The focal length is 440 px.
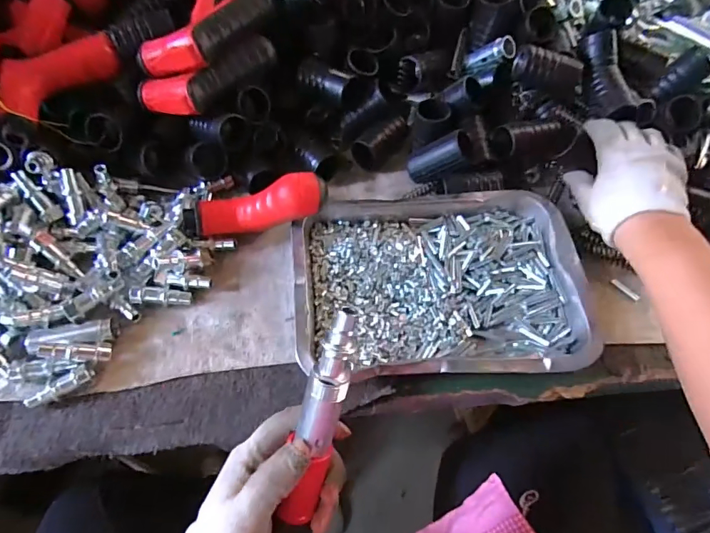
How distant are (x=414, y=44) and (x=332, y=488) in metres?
0.466

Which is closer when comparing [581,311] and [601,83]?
[581,311]

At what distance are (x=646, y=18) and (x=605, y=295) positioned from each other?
1.361 feet

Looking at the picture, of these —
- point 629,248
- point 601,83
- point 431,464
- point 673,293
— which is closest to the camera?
point 673,293

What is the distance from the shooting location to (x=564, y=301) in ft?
1.312

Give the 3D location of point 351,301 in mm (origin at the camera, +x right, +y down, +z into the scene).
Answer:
(-4, 33, 396)

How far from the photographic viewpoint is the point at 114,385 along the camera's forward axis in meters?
0.358

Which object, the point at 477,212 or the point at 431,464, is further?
the point at 431,464

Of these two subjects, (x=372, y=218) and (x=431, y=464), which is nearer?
(x=372, y=218)

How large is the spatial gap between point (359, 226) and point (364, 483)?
0.619 metres

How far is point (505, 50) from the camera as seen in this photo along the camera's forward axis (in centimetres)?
49.3

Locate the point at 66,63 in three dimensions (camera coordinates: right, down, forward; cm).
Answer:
(-28.1, -19.4, 43.1)

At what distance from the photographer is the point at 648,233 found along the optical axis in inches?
14.01

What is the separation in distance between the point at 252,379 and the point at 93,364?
0.451ft

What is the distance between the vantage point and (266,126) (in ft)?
1.535

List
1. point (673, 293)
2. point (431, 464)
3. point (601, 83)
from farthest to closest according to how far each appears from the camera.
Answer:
point (431, 464)
point (601, 83)
point (673, 293)

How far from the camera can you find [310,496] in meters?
0.279

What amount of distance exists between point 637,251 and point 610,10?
0.305 m

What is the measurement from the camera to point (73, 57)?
0.434 m

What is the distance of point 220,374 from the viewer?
1.213 ft

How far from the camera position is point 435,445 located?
34.19 inches

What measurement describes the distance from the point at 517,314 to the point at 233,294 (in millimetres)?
263

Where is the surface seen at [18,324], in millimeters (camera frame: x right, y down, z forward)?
(-288, 50, 359)
